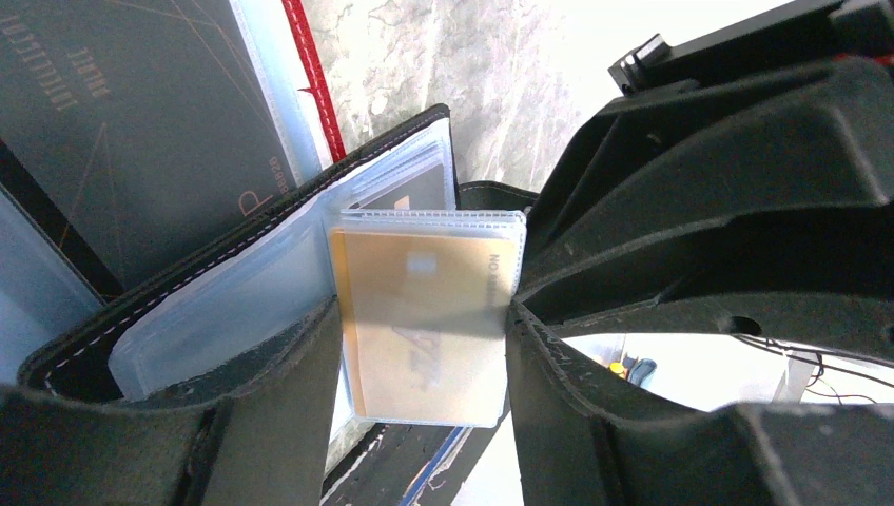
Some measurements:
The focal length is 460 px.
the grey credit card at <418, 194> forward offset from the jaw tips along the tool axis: 4.4cm.
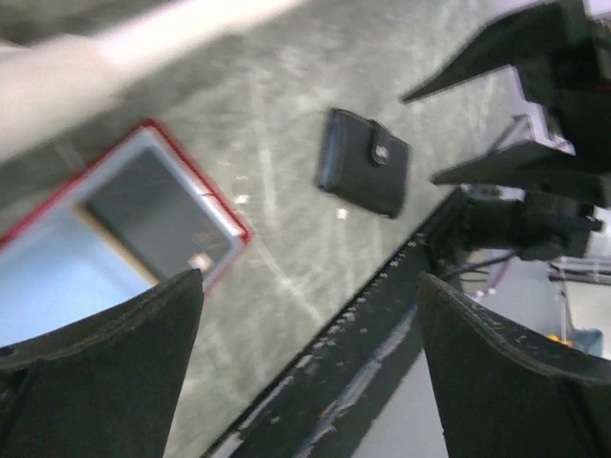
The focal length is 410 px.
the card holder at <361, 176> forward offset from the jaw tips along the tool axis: 18.4cm.
